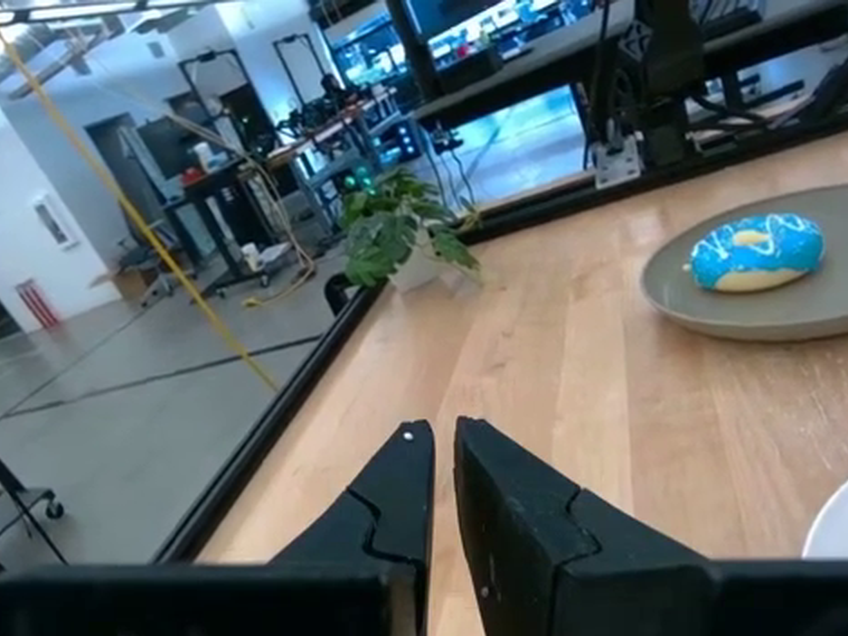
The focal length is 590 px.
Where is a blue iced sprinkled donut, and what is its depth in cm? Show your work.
Pixel: (758, 252)
Opposite edges: (752, 218), (761, 289)
Apparent span = sqrt((761 - 752)**2 + (289 - 218)**2) = 72 px
Physical span ~ 5.1 cm
Distance from the camera = focal length * physical span / apparent span = 590 * 5.1 / 72 = 41.8 cm
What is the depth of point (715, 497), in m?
0.28
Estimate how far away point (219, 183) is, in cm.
453.9
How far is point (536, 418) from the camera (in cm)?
40.2
